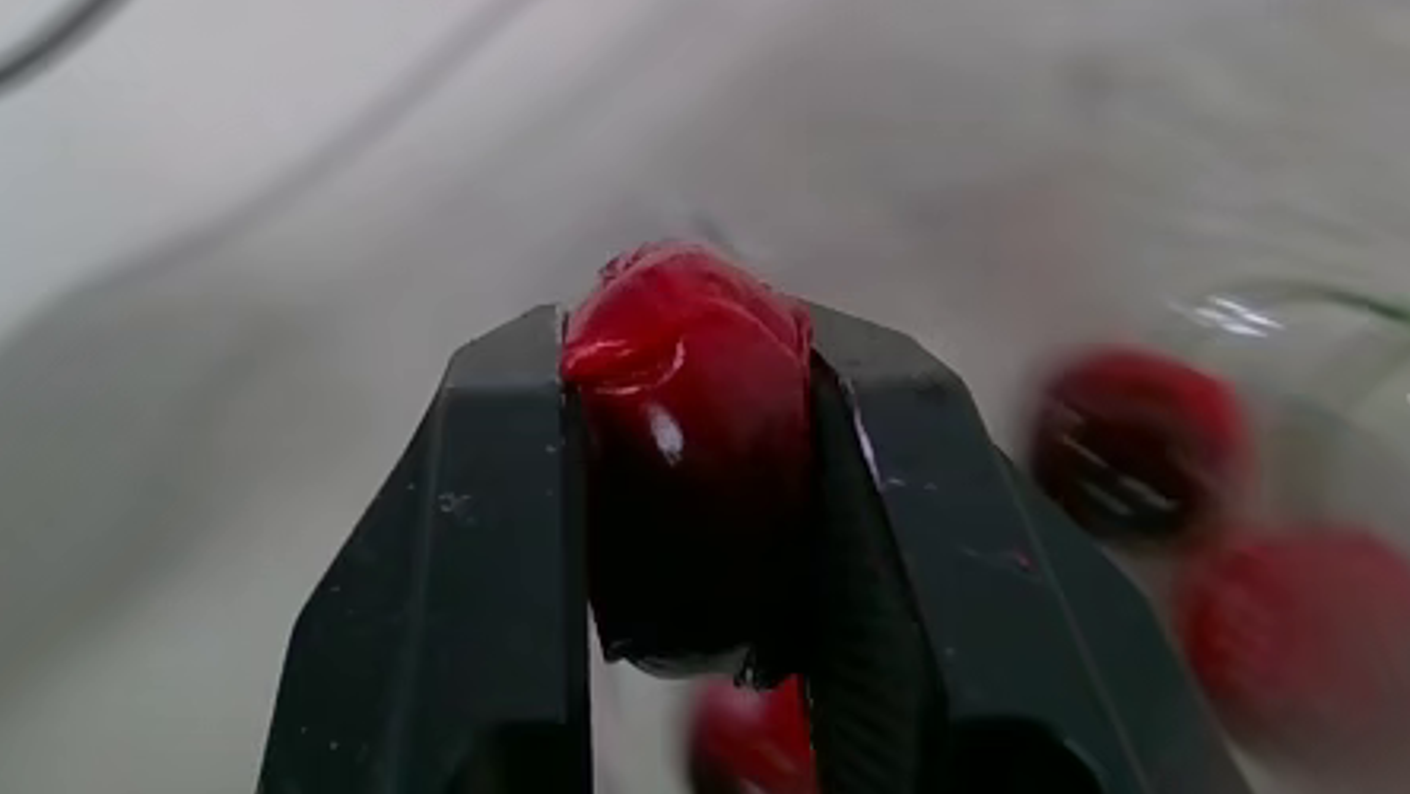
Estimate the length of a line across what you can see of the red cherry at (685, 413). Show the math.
Physical size ≈ 2.8 cm
Edges: (685, 246), (685, 674)
Size in the image = 674 - 246 = 428 px
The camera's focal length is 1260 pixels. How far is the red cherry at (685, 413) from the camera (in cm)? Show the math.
Depth = focal length × physical size / size in the image = 1260 × 2.8 / 428 = 8.2 cm
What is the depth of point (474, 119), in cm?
28.5
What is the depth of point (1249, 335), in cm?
18.9
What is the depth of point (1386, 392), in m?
0.177
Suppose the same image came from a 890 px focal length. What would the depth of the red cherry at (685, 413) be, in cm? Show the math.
Depth = focal length × physical size / size in the image = 890 × 2.8 / 428 = 5.8 cm
